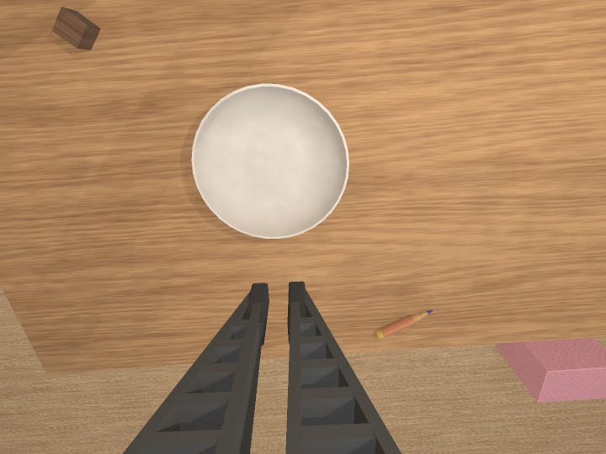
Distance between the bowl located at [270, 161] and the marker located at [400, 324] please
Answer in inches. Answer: Just about 13.3 in.
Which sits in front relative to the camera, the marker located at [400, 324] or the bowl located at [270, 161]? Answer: The bowl is nearer the lens.
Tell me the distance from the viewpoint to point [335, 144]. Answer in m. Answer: Roughly 0.414 m from the viewpoint.
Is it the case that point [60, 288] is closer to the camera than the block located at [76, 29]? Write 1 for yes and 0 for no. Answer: 0
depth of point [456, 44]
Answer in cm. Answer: 39.6 cm from the camera.
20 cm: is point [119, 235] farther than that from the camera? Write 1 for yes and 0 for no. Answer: 1
